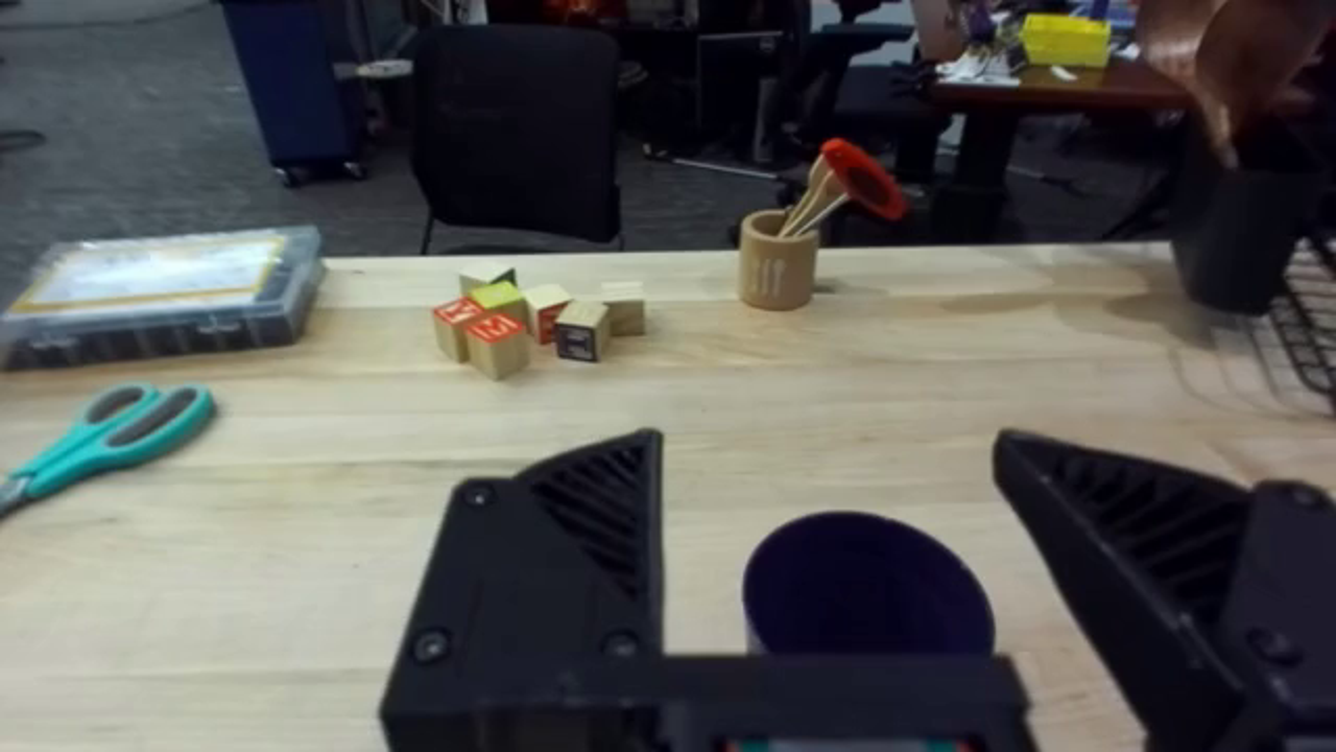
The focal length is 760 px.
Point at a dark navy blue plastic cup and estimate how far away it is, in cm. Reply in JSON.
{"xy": [856, 585], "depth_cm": 26.7}
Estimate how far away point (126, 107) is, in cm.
400.0
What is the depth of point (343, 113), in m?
3.043
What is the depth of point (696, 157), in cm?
325.7
